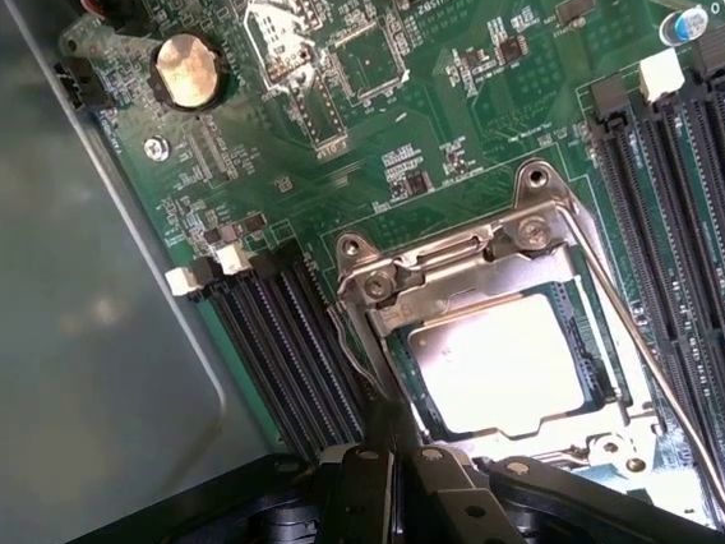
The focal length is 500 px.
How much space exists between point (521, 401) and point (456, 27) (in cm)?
10.4

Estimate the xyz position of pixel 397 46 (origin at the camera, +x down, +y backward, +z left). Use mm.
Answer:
(-59, -131, -9)

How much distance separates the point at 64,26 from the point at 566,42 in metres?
0.15

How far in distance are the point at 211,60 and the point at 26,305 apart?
82 millimetres

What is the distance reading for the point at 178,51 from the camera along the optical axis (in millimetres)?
140

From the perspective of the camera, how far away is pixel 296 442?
180mm

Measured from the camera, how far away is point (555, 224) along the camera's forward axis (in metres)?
0.13

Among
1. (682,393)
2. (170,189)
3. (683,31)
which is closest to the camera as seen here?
(683,31)

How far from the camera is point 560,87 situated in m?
0.13

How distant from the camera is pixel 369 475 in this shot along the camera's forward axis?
0.10 m

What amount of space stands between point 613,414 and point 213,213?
0.14 m

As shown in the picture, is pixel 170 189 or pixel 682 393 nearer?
pixel 682 393

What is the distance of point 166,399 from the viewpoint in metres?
0.15

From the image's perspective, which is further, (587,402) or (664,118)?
(587,402)

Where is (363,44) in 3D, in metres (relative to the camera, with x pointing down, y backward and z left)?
(-0.060, -0.133, 0.000)

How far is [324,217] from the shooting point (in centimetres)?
15.2

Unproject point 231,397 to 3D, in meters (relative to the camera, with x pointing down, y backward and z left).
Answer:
(0.045, -0.179, 0.047)

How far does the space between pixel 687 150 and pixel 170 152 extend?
0.14 metres

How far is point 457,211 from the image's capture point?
142 mm

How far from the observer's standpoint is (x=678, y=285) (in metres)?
0.13

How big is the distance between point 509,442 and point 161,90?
0.488 feet

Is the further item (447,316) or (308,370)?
(308,370)

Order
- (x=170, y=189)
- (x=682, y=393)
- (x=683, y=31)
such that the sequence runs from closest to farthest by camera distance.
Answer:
(x=683, y=31) → (x=682, y=393) → (x=170, y=189)
